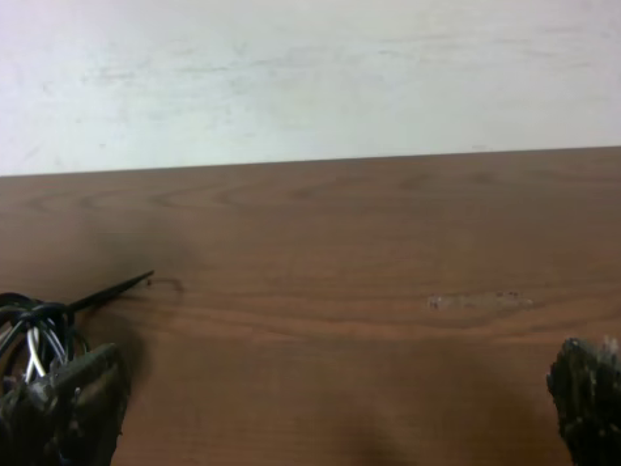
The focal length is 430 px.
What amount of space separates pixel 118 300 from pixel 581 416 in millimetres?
404

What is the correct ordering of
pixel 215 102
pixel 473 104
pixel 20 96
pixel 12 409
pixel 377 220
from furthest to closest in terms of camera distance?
pixel 20 96
pixel 215 102
pixel 473 104
pixel 377 220
pixel 12 409

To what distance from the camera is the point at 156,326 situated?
369 mm

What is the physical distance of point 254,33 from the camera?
52.7 centimetres

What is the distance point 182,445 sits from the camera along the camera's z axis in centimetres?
27.2

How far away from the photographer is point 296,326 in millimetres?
345

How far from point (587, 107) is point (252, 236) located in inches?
17.35

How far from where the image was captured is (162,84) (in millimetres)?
584

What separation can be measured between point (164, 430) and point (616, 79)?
0.597m

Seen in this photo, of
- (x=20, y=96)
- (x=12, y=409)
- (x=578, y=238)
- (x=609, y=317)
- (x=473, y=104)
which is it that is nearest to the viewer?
(x=12, y=409)

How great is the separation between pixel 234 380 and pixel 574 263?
0.301m

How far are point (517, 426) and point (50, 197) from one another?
66.7cm

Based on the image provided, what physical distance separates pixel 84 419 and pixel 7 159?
0.783 meters

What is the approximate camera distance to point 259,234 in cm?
47.2

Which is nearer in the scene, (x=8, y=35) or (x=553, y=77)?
(x=553, y=77)

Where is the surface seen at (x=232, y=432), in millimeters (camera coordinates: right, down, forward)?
(-50, 128, 274)

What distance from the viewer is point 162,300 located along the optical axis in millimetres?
400

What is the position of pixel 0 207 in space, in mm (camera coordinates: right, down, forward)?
(-451, -37, 636)

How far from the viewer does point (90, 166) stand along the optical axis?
68.1 centimetres

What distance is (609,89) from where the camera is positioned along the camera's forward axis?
49.3 cm

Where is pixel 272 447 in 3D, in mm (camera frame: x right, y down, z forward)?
(-23, 132, 262)

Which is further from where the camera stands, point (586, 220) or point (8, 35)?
point (8, 35)

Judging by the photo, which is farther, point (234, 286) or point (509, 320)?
point (234, 286)
